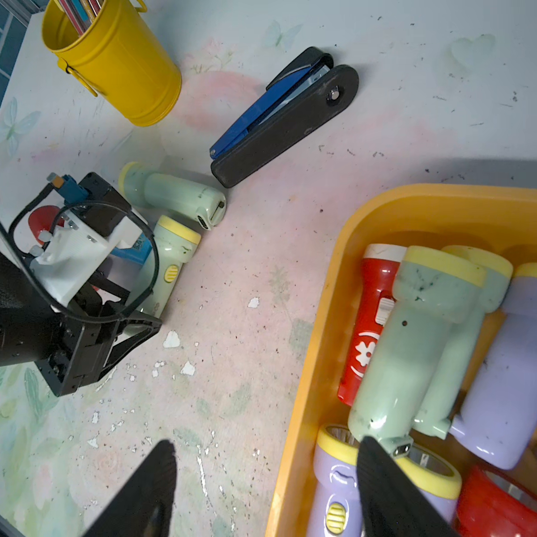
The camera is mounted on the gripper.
Operator: Lateral offset, tool tip to the yellow tray at <491, 215>?
A. 15 cm left
B. 15 cm right
Robot: B. 15 cm right
Operator: Quick check: fingertips to the yellow tray at <491, 215>, along the approach axis, how far?
A. 8 cm
B. 5 cm
C. 13 cm
D. 3 cm
Robot: C. 13 cm
Operator: What direction, left or right, puts the gripper in line with the red flashlight at <500, 509>?
A. right
B. left
Robot: A. right
